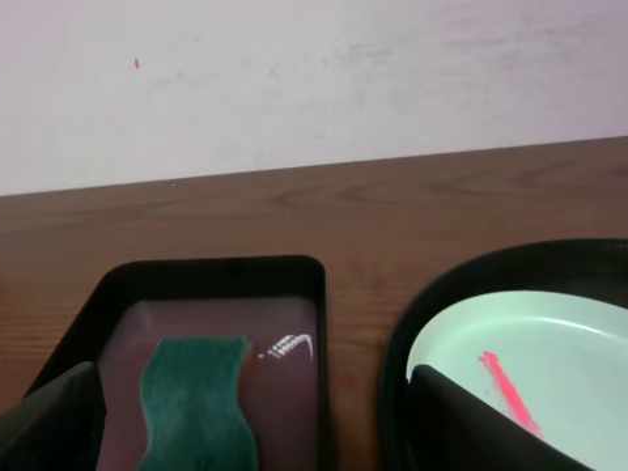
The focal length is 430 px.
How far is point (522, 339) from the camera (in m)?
0.291
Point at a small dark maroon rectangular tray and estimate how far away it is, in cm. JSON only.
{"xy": [255, 298], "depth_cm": 37.3}
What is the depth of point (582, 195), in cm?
45.0
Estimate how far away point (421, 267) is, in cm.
38.5
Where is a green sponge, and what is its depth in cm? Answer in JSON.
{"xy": [196, 425], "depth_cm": 24.5}
